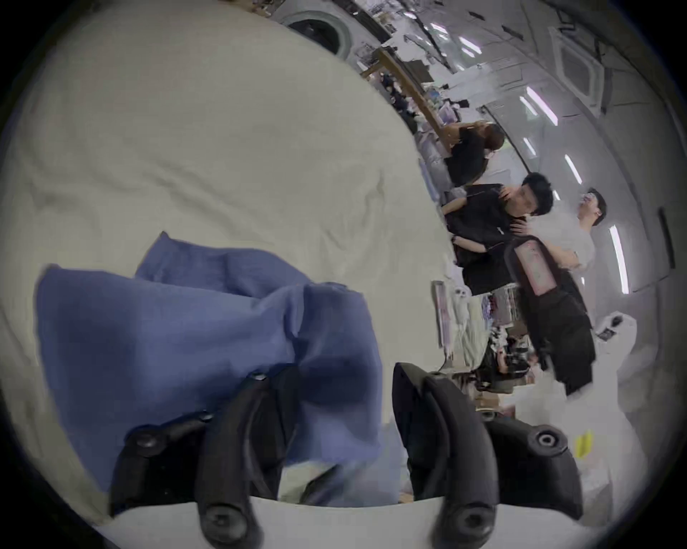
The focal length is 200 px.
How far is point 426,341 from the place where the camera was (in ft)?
1.198

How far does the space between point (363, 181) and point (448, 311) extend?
1.264 ft

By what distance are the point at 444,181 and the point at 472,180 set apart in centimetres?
23.0

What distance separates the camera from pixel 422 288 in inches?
15.62

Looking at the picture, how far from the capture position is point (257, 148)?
159mm

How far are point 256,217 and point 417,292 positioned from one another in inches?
12.33

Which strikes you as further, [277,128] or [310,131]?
[310,131]

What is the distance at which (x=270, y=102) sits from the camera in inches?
7.16

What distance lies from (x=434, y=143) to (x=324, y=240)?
171.1cm

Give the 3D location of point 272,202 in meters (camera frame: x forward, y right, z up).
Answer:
(0.165, -0.062, 0.064)

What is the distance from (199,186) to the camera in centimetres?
11.5

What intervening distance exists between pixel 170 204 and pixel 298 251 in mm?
114

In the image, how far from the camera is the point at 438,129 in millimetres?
1226

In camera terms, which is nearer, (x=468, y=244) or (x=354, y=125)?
(x=354, y=125)

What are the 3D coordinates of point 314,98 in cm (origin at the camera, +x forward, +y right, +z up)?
(25.8, -5.0, 30.0)

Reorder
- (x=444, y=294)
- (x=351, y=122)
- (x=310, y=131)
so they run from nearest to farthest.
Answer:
(x=310, y=131) → (x=351, y=122) → (x=444, y=294)

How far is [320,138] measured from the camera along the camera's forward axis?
0.241 m

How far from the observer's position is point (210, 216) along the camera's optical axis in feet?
0.395

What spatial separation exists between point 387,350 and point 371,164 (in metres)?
0.322

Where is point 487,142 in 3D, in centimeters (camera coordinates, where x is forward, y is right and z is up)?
(102.4, 104.1, 96.6)

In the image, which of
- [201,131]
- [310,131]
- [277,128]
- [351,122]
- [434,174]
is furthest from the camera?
[434,174]

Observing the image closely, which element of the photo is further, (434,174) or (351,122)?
(434,174)

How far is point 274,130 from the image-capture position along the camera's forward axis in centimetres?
17.9
